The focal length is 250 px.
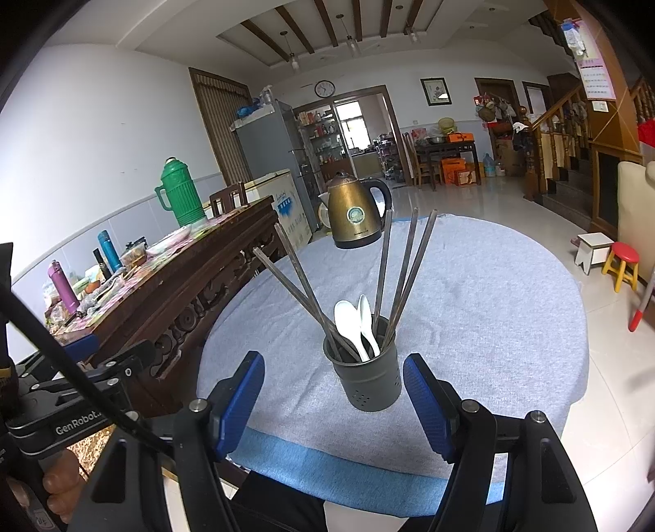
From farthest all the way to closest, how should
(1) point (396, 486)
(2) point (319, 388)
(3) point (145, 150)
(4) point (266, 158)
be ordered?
(4) point (266, 158), (3) point (145, 150), (2) point (319, 388), (1) point (396, 486)

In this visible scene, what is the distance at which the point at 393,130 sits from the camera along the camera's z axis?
3951 millimetres

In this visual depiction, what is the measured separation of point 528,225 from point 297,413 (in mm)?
2577

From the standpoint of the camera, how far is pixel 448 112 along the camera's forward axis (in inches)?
136.80

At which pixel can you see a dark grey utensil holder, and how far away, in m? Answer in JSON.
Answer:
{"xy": [367, 381], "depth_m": 0.254}

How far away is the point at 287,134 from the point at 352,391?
309.4cm

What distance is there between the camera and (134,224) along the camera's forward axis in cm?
126.5

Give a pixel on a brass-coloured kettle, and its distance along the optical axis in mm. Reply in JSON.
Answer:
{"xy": [356, 216], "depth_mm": 720}

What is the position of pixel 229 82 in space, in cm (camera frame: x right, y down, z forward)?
(-148.8, -297.8, 249.9)

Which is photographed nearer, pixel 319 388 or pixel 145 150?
pixel 319 388

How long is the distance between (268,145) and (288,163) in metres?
0.365

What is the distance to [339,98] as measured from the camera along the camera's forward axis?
12.075 ft

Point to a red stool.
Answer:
(622, 261)

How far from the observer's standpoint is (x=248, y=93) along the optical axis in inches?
120.49

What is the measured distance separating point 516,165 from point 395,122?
242.3 cm

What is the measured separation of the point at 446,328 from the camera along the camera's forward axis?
0.371 meters

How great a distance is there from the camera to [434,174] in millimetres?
3868

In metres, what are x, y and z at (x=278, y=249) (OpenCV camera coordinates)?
(-0.239, -0.174, 1.099)

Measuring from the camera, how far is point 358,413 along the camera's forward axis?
0.294m

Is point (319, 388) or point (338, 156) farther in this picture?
point (338, 156)
